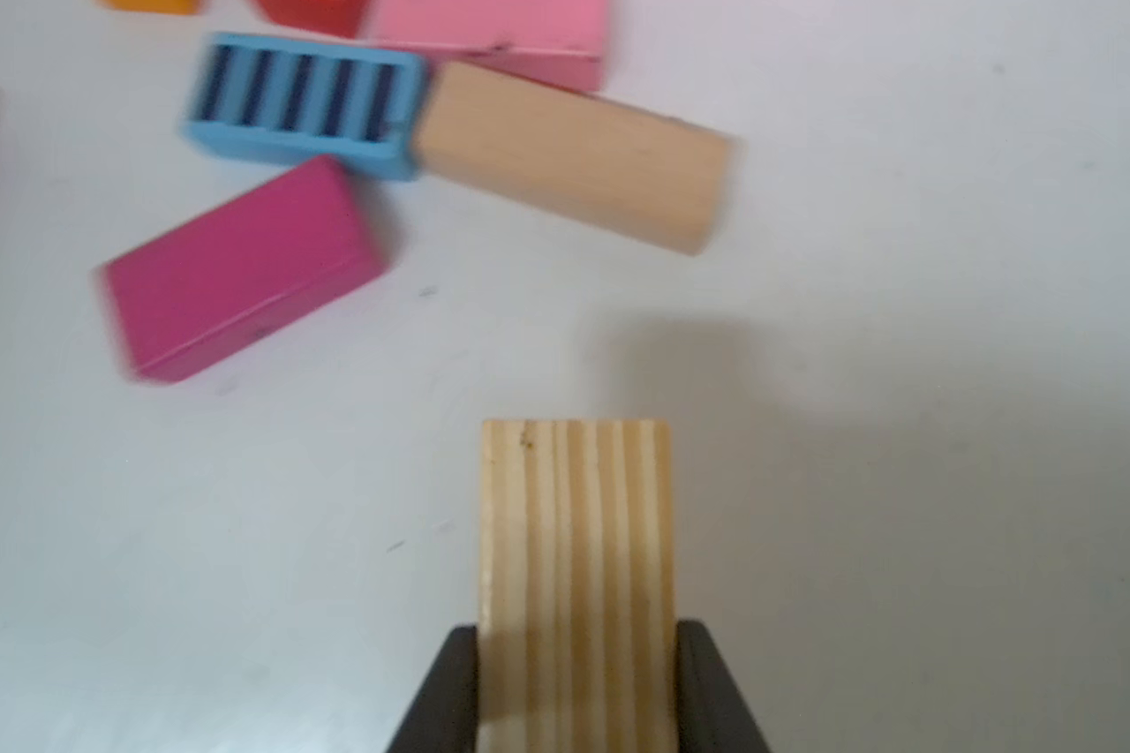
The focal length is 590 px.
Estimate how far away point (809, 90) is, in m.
0.161
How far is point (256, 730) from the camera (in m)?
0.128
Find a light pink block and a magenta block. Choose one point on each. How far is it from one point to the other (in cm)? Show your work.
Light pink block: pixel (502, 12), depth ≈ 15.4 cm
Magenta block: pixel (279, 252), depth ≈ 13.9 cm
Offset across the image ≈ 7.9 cm
Depth offset = 15.4 - 13.9 = 1.5 cm
Straight-line distance = √(offset across the image² + depth offset²) = √(7.9² + 1.5²) = 8.0 cm
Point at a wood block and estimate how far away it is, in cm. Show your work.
Pixel: (579, 583)
Opposite edges: (478, 644), (674, 644)
Size in pixels = 674 - 478 = 196 px
Physical size ≈ 2.7 cm
Distance = focal length × physical size / size in pixels = 590 × 2.7 / 196 = 8.1 cm
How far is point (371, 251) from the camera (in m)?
0.145
